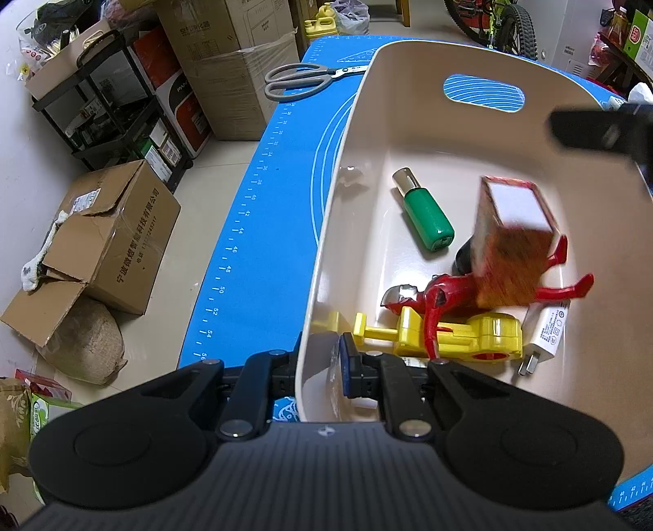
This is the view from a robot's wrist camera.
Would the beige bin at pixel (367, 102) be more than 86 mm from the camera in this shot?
yep
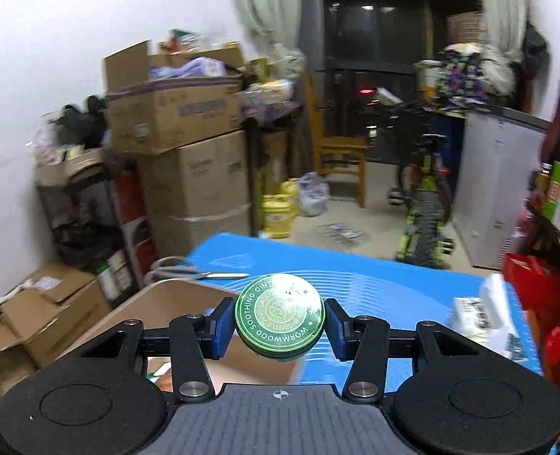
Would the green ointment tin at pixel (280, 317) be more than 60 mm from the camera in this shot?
yep
